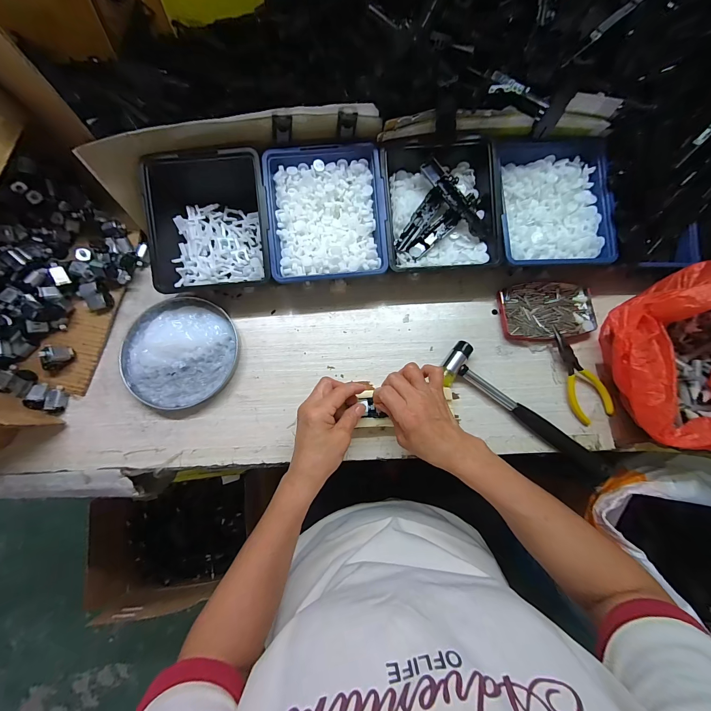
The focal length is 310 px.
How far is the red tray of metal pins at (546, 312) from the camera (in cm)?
41.8
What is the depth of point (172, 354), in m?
0.384
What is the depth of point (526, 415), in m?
0.369
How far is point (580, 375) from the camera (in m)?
0.383
